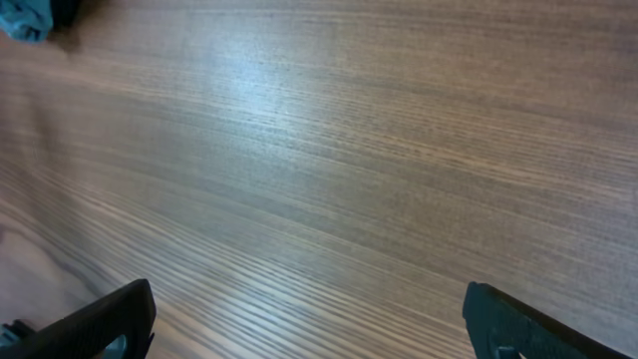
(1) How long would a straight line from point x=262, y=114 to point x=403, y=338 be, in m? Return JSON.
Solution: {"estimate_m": 0.234}
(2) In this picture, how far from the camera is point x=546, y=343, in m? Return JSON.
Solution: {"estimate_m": 0.064}
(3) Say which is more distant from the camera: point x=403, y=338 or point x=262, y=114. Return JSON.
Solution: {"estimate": "point x=262, y=114"}
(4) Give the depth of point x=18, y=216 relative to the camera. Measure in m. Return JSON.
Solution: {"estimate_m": 0.457}
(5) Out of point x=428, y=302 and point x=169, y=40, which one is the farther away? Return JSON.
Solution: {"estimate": "point x=169, y=40"}
